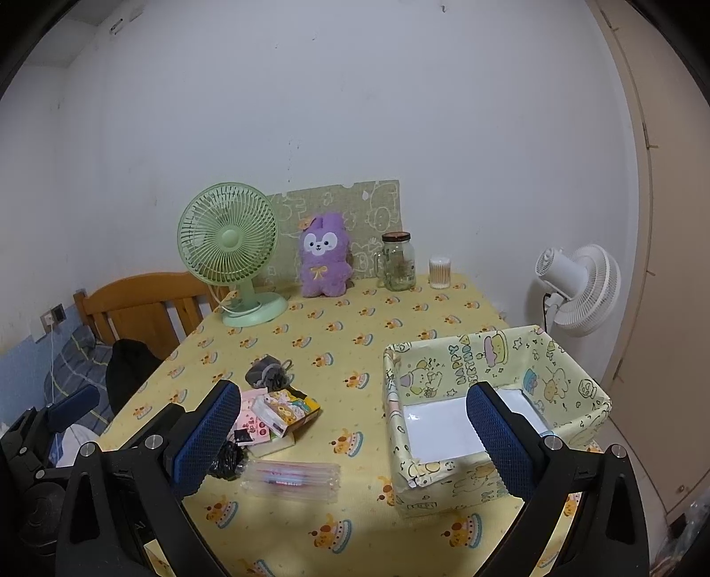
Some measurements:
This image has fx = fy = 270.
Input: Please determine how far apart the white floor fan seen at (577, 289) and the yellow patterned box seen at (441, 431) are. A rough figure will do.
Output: 642 millimetres.
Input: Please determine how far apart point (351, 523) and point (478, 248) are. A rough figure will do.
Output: 767 millimetres.
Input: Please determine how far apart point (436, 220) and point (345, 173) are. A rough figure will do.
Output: 284 millimetres.
